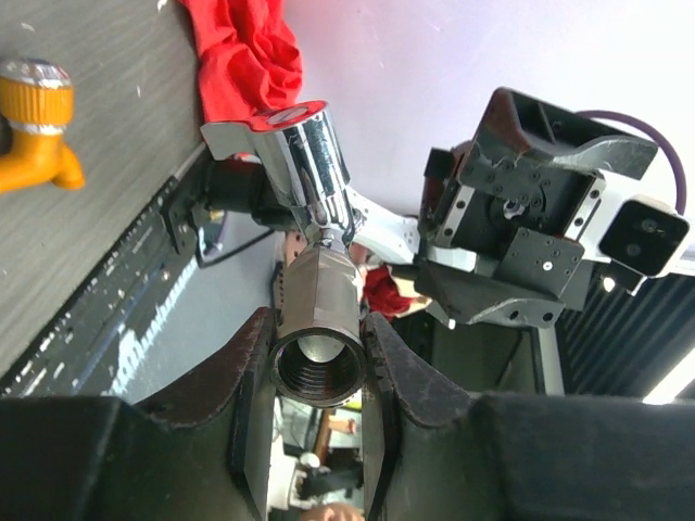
Input: Ranking pixel (337, 428) and pixel (588, 319) by distance from the camera, which comes out farther?
Output: pixel (588, 319)
Input: Depth reading at pixel (657, 435)?
Output: around 0.034 m
Input: From this vantage point, how far off is pixel (596, 364)?
Output: around 4.047 m
Input: Distance of pixel (481, 24) from the lens?
Output: around 0.663 m
Input: I need to know which is nearer the camera, pixel (581, 165) or pixel (254, 241).
Output: pixel (581, 165)
Input: Judging from the image, how far is pixel (254, 241) from pixel (596, 364)?
Output: around 4.062 m
Input: how far between pixel (481, 24) and pixel (337, 428)
Output: around 2.796 m
